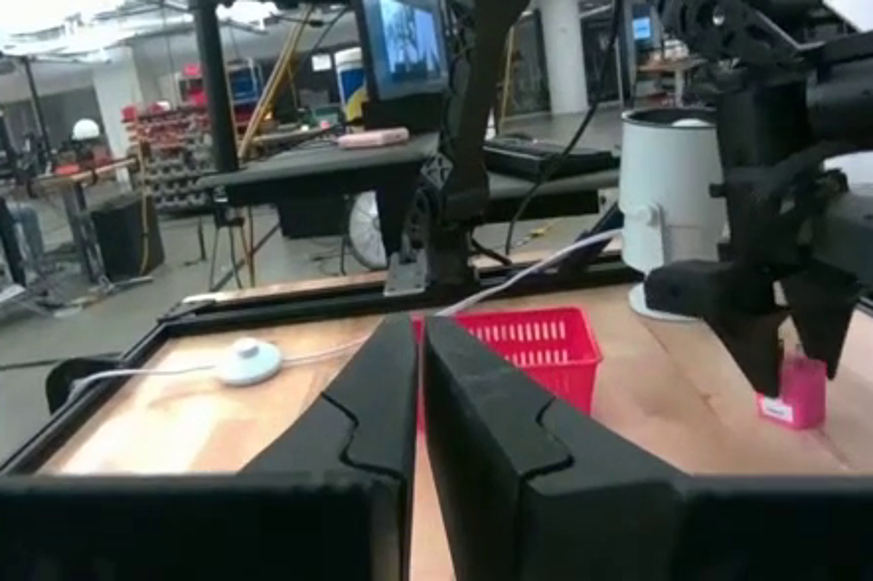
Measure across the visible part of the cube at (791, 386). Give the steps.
Real span ≈ 5.1 cm
Edges: (789, 427), (793, 354)
Apparent span = sqrt((793 - 789)^2 + (427 - 354)^2) = 73 px
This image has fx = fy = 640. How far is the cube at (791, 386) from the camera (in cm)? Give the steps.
Depth = focal length * real span / apparent span = 640 * 5.1 / 73 = 44.7 cm
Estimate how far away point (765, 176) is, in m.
0.397
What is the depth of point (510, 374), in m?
0.082
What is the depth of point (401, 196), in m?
1.120
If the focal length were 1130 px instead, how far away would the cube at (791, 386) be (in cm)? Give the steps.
Depth = focal length * real span / apparent span = 1130 * 5.1 / 73 = 78.9 cm
